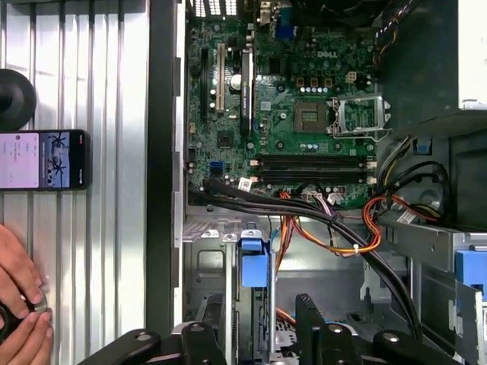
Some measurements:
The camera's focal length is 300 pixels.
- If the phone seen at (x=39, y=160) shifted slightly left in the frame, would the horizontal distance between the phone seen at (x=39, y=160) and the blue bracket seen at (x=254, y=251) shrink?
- No
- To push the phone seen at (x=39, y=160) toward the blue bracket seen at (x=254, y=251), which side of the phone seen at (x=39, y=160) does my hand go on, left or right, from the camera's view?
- Left
